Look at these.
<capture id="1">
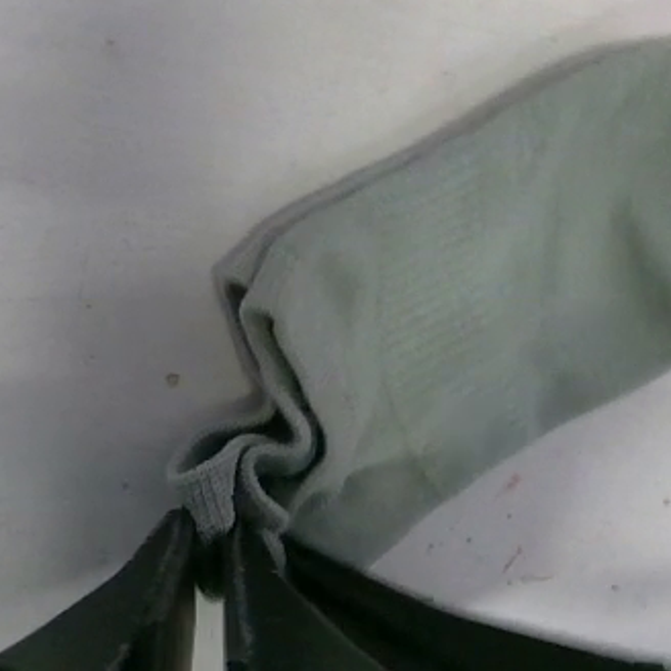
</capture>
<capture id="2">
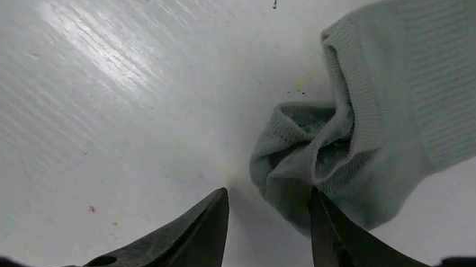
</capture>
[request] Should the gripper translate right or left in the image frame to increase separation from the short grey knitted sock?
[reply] Left.
